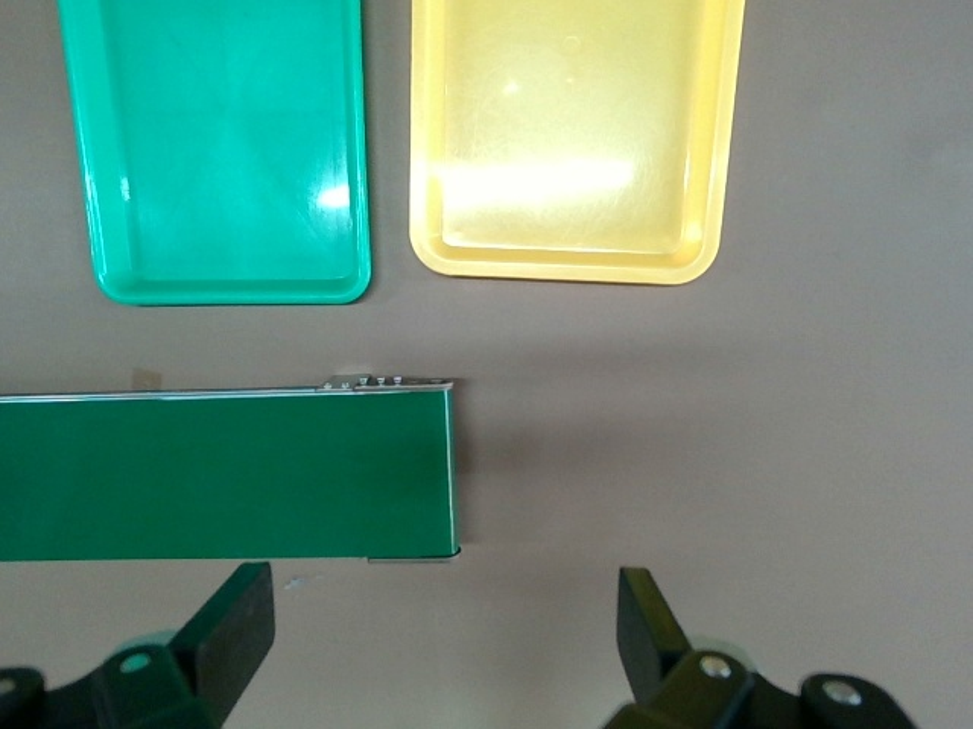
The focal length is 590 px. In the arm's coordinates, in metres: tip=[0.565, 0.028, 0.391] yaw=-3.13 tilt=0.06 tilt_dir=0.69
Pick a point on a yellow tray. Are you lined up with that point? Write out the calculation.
Yellow tray: pixel (578, 135)
Spot straight below the gripper: (494, 365)
Gap right in the image ~ 0.076 m
Gap up in the image ~ 0.204 m
Image right, in the arm's axes = (cos(yaw), sin(yaw)) = (cos(-3.13), sin(-3.13)) = (-1.000, -0.012)
Image up, in the arm's axes = (-sin(yaw), cos(yaw)) = (0.012, -1.000)
Move = gap right * image right + gap up * image up = 0.076 * (-1.000, -0.012) + 0.204 * (0.012, -1.000) = (-0.074, -0.205) m
New position = tip + move = (0.565, 0.028) + (-0.074, -0.205) = (0.491, -0.177) m
Length of the move = sqrt((-0.074)**2 + (-0.205)**2) = 0.218 m
Lined up (within 0.02 m)? 0.218 >= 0.02, so no
